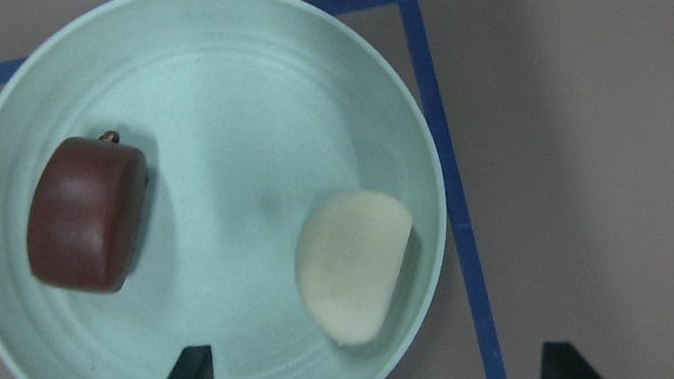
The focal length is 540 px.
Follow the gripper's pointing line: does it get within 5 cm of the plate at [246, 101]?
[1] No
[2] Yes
1
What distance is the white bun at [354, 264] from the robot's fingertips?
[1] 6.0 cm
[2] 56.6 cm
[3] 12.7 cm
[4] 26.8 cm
1
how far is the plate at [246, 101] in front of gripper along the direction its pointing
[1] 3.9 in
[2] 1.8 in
1
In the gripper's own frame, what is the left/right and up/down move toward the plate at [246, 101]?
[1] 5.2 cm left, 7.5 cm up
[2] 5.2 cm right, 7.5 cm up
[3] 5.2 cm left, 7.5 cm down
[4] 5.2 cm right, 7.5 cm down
1
